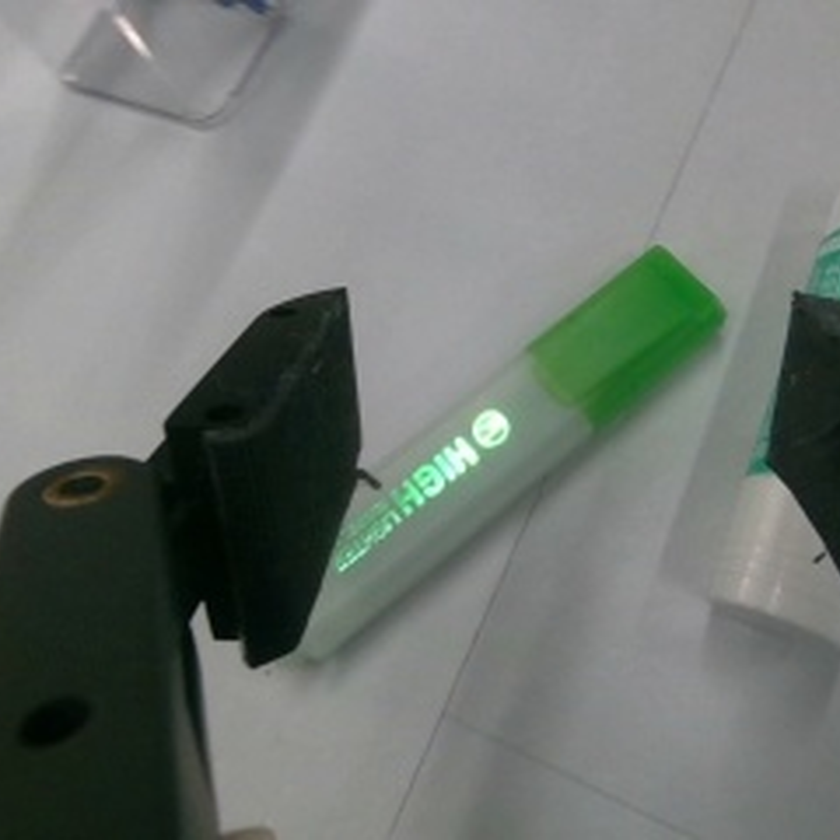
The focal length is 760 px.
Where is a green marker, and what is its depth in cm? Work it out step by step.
Location: (512, 449)
Edges: (454, 411), (521, 492)
Apparent span = √((521 - 454)² + (492 - 411)²) = 105 px
Real span ≈ 2.2 cm
Distance = focal length · real span / apparent span = 760 · 2.2 / 105 = 15.9 cm
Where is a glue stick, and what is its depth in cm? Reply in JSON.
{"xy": [785, 554], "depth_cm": 13.5}
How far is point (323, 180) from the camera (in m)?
0.201
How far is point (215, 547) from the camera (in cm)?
7.9
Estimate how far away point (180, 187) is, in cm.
20.7
